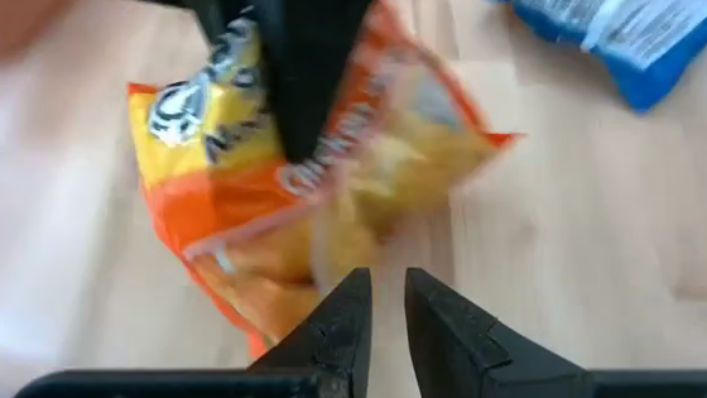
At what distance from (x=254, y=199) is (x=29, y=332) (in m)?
0.15

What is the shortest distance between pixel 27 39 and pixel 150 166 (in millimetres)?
264

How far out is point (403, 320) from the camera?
0.559ft

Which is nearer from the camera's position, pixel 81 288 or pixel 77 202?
pixel 81 288

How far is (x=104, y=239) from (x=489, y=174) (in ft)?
0.64

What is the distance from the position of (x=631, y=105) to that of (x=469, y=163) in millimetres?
120

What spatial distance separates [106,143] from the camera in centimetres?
23.4

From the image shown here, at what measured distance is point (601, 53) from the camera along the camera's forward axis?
0.22 metres

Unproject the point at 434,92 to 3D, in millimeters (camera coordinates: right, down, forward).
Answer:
(28, -36, 142)

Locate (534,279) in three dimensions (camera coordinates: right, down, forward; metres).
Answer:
(0.077, 0.035, 0.174)

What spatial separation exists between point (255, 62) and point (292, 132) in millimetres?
20

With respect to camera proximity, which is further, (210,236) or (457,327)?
(210,236)

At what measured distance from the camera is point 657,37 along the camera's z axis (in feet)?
0.69

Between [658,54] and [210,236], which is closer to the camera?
[210,236]

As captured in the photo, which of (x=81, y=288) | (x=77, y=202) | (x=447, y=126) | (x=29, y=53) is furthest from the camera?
(x=29, y=53)

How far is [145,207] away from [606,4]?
0.27 m

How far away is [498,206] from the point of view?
7.58 inches

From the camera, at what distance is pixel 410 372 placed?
0.16 metres

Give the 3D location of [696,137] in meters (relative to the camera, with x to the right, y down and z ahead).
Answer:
(0.169, -0.030, 0.202)

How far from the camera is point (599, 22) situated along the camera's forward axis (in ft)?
0.72

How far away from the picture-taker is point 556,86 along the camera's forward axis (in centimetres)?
22.6

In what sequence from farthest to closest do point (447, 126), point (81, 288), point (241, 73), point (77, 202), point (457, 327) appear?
point (77, 202) → point (81, 288) → point (447, 126) → point (241, 73) → point (457, 327)

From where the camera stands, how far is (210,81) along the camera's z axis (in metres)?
0.11
